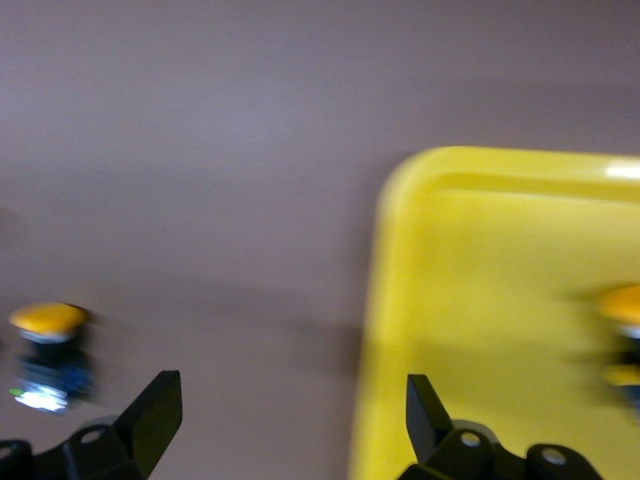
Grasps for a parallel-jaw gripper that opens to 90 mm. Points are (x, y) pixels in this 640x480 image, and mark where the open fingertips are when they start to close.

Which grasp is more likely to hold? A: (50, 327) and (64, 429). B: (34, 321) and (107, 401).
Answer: B

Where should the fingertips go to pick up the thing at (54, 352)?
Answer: [[65, 300], [82, 406]]

